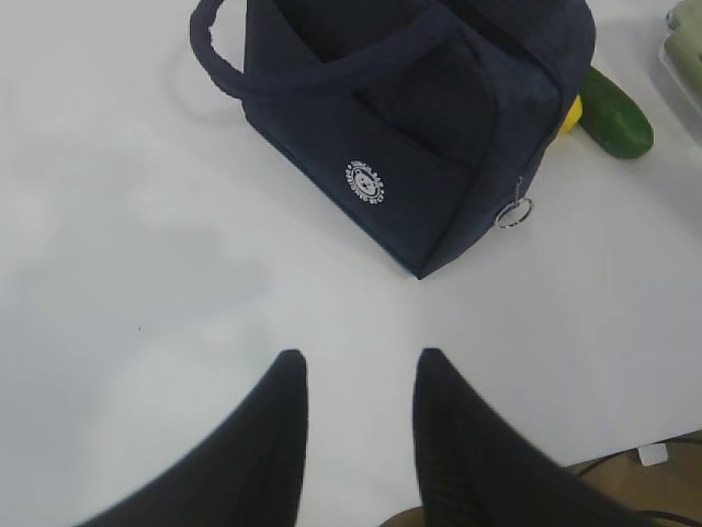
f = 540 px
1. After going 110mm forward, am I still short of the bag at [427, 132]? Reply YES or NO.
YES.
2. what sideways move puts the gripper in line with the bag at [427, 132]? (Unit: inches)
1.5in right.
